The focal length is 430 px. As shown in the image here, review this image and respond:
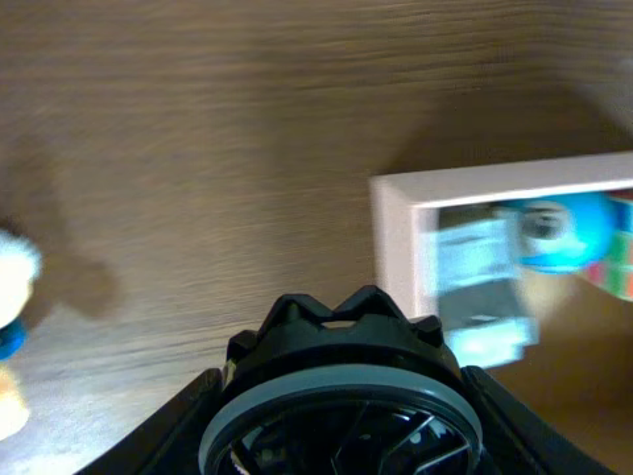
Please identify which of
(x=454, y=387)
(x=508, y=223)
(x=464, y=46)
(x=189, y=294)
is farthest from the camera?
(x=189, y=294)

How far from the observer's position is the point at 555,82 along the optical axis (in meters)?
0.251

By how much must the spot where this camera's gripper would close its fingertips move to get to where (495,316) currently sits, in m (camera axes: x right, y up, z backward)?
(0.081, -0.005, -0.109)

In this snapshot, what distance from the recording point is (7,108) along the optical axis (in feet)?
0.830

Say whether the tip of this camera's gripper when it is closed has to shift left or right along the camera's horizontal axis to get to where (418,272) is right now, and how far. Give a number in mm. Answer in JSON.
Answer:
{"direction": "right", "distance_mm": 36}

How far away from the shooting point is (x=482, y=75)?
25.0cm

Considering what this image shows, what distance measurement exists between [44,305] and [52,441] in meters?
0.098

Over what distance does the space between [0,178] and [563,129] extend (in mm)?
341

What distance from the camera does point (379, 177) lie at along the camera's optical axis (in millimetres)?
263

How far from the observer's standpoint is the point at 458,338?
204 millimetres

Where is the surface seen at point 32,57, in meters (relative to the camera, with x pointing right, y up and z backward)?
(-0.156, 0.099, -0.247)

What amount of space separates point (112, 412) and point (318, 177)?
0.688 ft

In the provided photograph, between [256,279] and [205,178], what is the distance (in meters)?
0.070

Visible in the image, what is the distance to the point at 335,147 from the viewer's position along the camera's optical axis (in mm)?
259

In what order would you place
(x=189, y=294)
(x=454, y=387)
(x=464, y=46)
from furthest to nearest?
(x=189, y=294), (x=464, y=46), (x=454, y=387)

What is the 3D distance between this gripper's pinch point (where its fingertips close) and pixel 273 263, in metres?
0.184

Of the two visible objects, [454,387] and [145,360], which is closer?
[454,387]

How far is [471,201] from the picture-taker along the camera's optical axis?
16.9cm

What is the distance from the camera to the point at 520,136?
258 millimetres

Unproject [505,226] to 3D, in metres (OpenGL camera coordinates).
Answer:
(0.094, 0.006, -0.206)

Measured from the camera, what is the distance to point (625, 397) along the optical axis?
0.976 feet

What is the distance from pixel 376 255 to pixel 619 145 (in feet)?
0.564

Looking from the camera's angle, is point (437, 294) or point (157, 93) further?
point (157, 93)

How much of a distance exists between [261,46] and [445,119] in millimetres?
116

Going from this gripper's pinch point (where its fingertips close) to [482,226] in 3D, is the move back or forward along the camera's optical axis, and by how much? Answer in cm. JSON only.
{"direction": "forward", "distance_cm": 11.1}

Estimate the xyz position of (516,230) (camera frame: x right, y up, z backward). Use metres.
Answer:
(0.108, 0.004, -0.222)

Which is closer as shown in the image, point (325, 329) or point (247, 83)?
point (325, 329)
